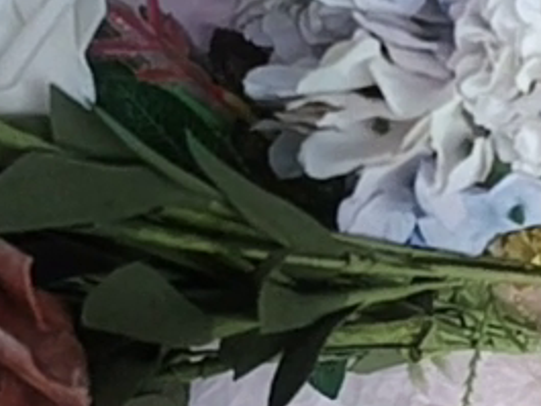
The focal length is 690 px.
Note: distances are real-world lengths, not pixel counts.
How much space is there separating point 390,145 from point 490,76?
0.98 inches

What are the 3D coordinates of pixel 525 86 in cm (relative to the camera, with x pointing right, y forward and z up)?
(4.7, 11.9, 2.1)

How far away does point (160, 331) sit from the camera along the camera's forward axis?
0.12 metres

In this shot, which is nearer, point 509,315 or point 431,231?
point 431,231

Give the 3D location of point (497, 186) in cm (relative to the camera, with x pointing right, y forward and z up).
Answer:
(4.5, 13.1, 0.3)

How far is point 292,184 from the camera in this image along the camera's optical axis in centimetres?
15.1

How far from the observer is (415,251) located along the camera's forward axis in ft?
0.48

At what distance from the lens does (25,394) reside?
9.4cm

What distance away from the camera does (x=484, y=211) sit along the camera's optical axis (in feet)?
0.44

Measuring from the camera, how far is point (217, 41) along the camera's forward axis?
207 mm

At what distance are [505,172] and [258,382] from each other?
3.61 inches

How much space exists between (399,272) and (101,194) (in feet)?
0.22

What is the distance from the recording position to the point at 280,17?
16.7cm

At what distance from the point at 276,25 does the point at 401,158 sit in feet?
0.18

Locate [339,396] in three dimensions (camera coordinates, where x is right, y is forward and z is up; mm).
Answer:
(20, 189, -55)

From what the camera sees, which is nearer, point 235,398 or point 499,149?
point 499,149

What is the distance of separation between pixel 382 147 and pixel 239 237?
0.03m

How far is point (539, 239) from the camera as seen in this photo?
0.17m

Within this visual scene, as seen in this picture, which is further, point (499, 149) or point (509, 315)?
point (509, 315)

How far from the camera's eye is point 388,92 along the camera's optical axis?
133 millimetres

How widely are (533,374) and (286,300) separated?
116 millimetres
